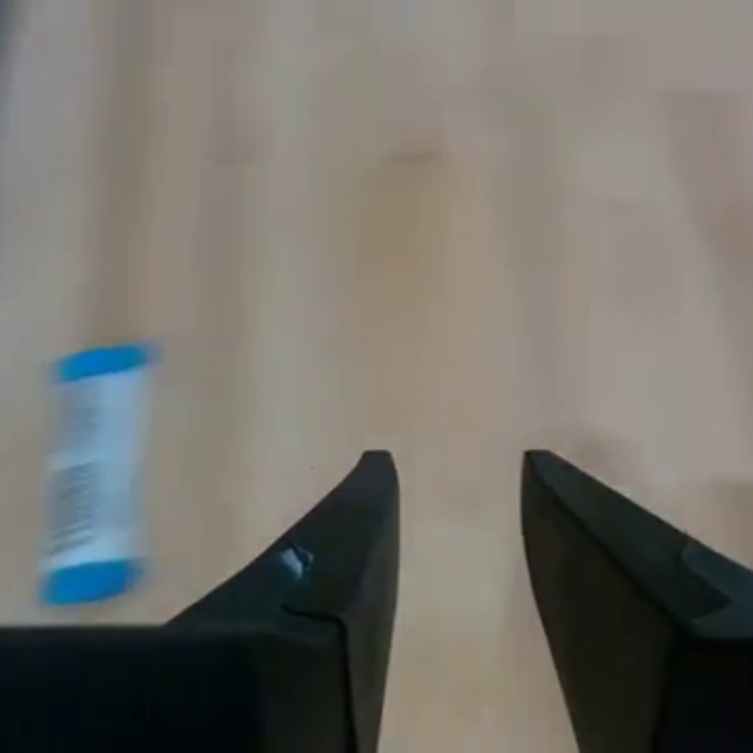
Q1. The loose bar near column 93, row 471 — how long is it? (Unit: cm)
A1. Around 9.6 centimeters long.

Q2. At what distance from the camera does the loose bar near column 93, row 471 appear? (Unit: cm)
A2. That's 25.4 centimeters.

